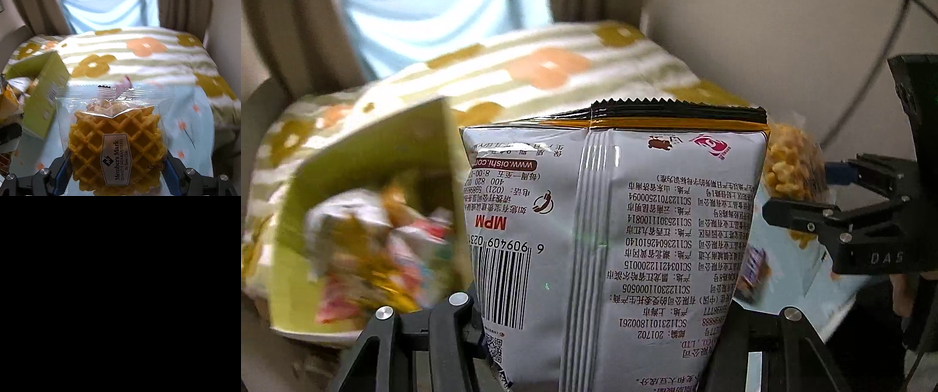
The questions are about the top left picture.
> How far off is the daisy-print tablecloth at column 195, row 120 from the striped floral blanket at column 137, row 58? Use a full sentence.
A string stretched from the striped floral blanket at column 137, row 58 to the daisy-print tablecloth at column 195, row 120 would measure 60.0 centimetres.
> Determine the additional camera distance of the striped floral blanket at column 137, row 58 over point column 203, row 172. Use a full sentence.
Along the viewing axis, the striped floral blanket at column 137, row 58 lies beyond point column 203, row 172 by 60.6 centimetres.
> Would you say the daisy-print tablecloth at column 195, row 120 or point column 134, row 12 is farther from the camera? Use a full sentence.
Comparing point column 134, row 12 and the daisy-print tablecloth at column 195, row 120, the more distant object is point column 134, row 12.
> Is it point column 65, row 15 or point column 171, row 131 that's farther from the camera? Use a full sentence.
Given point column 65, row 15 and point column 171, row 131, the farther one from the lens is point column 65, row 15.
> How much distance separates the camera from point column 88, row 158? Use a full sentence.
Seen from the camera, point column 88, row 158 lies at a depth of 8.3 centimetres.
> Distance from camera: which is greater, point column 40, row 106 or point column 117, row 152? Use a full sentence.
Between point column 40, row 106 and point column 117, row 152, the greater distance from the camera belongs to point column 40, row 106.
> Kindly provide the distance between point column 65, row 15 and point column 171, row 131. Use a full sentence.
Measured point to point, point column 65, row 15 and point column 171, row 131 are 169.4 centimetres apart.
